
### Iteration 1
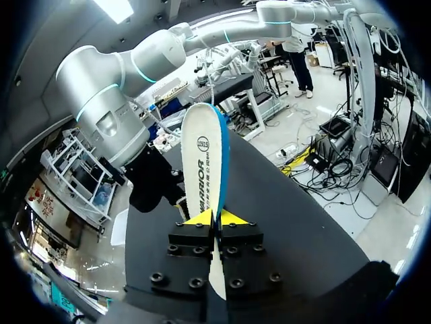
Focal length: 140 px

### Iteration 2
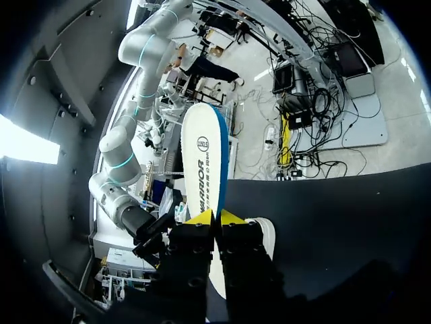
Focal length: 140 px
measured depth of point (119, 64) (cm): 336
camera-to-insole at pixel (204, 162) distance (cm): 12
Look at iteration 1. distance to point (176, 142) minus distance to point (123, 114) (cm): 118
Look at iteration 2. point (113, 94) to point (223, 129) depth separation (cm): 345
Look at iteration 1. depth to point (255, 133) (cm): 179
